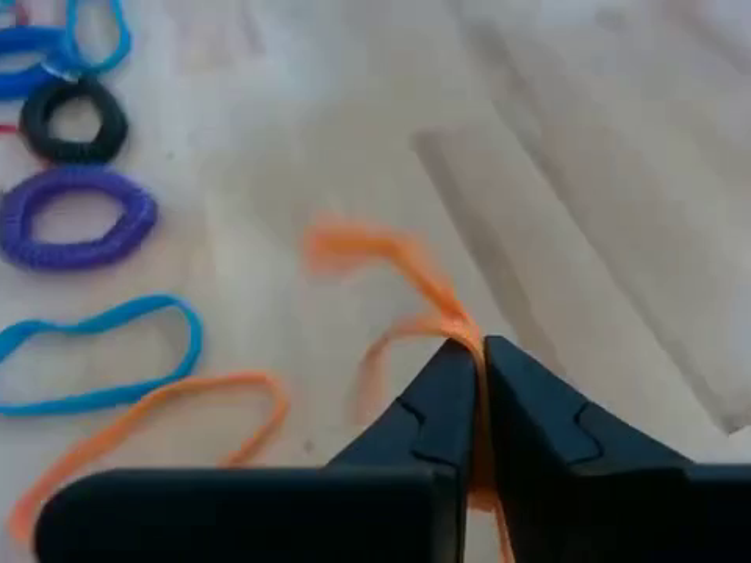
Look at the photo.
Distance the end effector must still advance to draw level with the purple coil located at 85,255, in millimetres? Approx. 80 mm.
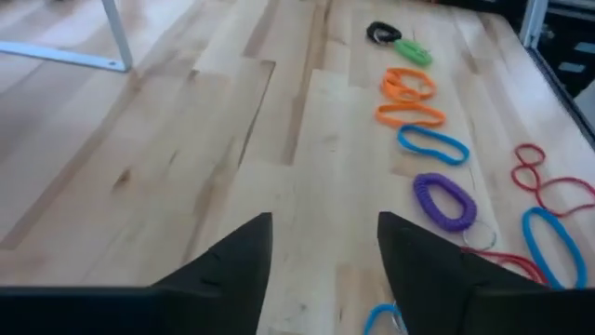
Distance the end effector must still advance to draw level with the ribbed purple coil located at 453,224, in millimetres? Approx. 110 mm.
